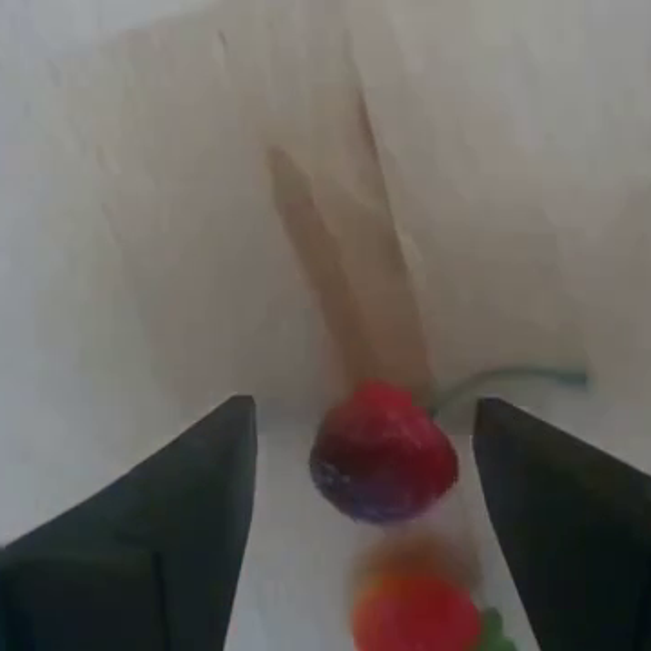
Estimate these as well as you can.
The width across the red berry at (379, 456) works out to 2.3 cm.
